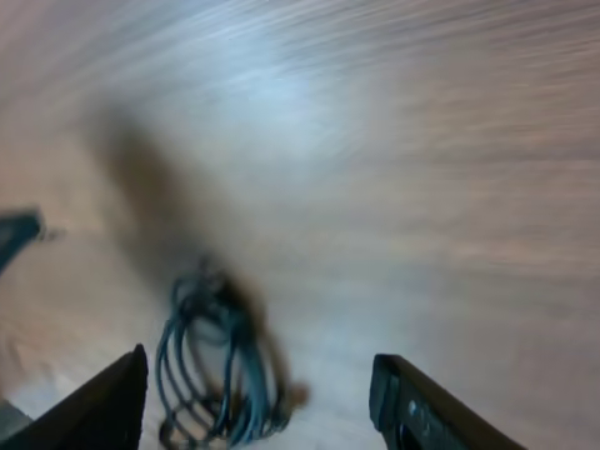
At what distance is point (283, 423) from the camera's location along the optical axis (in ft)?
1.06

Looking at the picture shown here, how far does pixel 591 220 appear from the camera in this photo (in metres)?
0.18

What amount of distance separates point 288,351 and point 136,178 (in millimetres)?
184

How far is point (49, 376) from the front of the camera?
1.992ft

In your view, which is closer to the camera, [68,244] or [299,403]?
[299,403]

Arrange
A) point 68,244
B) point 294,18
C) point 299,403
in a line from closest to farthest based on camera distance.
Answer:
1. point 294,18
2. point 299,403
3. point 68,244

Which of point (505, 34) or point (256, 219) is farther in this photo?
point (256, 219)

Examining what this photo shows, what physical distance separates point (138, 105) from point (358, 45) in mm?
177

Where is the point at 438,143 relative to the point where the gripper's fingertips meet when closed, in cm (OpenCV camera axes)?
(7.3, -7.3, 10.2)

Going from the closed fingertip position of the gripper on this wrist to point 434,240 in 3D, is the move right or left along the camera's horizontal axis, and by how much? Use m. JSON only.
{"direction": "right", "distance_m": 0.076}

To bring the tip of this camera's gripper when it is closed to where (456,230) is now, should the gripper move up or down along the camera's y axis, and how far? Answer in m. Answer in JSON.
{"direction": "up", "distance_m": 0.032}

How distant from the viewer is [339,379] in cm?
27.9

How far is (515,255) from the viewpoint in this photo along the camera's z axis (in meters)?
0.20

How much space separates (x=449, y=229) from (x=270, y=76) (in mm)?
127

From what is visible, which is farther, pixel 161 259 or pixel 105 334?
pixel 105 334

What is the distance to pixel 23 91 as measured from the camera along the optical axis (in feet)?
1.23

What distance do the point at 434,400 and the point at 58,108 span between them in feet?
1.30

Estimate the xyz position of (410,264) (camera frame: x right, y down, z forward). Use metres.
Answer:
(0.059, 0.021, 0.224)

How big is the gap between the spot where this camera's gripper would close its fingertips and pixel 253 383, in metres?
0.24

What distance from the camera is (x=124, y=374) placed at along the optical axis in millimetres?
77

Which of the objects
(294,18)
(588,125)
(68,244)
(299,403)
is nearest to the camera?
(588,125)

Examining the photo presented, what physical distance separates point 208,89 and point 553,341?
234 millimetres

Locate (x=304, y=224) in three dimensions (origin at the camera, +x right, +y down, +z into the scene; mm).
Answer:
(2, 0, 251)

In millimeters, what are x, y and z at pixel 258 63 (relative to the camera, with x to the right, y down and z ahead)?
(-24, -93, 230)

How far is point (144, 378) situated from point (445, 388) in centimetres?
19.6

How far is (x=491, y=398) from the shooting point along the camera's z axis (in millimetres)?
225

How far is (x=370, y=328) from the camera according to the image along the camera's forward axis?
25.1cm
